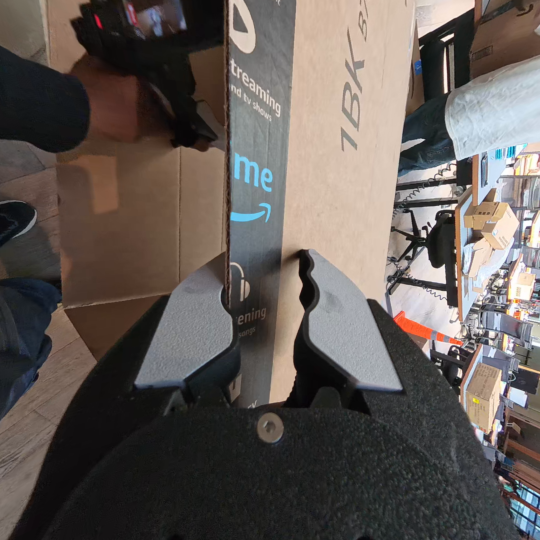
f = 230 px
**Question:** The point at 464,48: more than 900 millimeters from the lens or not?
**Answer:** yep

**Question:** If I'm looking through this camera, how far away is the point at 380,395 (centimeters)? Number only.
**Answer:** 6.0

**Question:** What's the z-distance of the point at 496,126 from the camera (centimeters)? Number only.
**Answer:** 108.5

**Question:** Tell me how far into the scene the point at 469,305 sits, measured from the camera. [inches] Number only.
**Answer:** 90.0

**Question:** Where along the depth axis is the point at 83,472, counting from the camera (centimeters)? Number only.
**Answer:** 4.6

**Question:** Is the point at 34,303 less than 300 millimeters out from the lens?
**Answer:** nope

